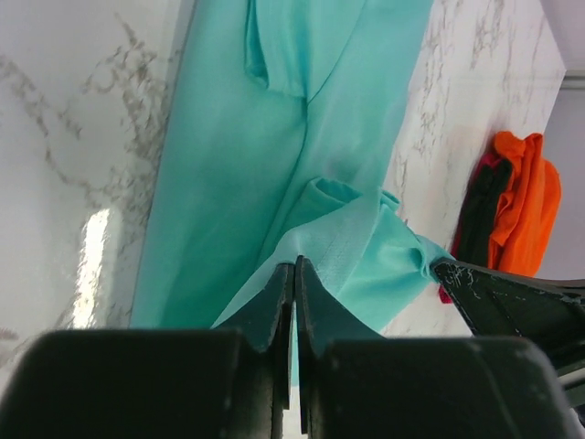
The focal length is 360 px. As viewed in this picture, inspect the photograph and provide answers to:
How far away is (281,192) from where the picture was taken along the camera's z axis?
0.242 m

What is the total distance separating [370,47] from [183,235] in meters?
0.183

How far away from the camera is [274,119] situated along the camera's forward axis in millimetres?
223

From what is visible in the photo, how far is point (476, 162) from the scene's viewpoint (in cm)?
47.0

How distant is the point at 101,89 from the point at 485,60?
0.411 meters

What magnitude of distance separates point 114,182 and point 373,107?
0.628ft

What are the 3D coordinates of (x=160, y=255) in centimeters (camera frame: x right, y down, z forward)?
(-7.5, 1.9, 19.6)

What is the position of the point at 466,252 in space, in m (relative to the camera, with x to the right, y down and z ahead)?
(0.227, 0.043, 0.479)

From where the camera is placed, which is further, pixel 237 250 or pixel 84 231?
pixel 237 250

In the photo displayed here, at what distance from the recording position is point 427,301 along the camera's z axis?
19.43 inches

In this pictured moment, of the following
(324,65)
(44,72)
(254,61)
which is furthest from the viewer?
(324,65)

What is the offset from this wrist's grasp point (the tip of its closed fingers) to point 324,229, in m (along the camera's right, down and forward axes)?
(0.017, -0.014, 0.057)

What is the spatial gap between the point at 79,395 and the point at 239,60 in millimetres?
195

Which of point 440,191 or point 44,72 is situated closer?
point 44,72

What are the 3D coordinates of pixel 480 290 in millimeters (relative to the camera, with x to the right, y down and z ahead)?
(124, 47, 241)

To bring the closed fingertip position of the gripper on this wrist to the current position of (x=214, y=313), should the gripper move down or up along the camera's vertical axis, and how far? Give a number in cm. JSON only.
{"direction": "down", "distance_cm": 4.1}

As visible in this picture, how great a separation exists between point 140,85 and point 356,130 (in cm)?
15.8

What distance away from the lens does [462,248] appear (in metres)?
0.483

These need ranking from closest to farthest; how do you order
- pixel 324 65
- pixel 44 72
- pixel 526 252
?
pixel 44 72 < pixel 324 65 < pixel 526 252

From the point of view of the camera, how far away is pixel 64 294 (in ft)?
0.566

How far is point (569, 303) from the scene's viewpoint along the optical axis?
8.49 inches

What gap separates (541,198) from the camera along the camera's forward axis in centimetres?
49.5

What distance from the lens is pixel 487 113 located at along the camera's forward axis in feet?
1.482

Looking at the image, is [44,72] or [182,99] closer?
[44,72]

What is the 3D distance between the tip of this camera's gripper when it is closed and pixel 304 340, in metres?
0.081

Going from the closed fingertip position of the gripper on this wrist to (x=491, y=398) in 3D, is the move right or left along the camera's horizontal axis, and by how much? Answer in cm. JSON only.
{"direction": "right", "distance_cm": 1.8}

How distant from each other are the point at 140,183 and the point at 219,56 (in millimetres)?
78
